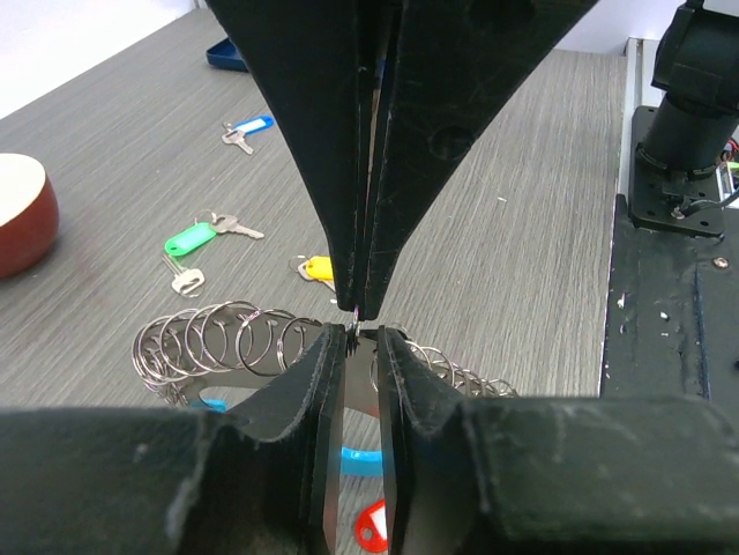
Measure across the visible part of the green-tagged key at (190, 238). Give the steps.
Real size ≈ 4.2 cm
Endpoints: (167, 252), (211, 227)
Apparent size = √((211 − 167)² + (252 − 227)²) = 51 px
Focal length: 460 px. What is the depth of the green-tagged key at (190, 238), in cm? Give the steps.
Distance = focal length × real size ÷ apparent size = 460 × 4.2 ÷ 51 = 37.9 cm
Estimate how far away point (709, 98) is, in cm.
34.9
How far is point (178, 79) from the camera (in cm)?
60.7
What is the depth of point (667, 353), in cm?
30.0
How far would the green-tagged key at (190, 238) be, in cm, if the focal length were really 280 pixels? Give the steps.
Distance = focal length × real size ÷ apparent size = 280 × 4.2 ÷ 51 = 23.1 cm
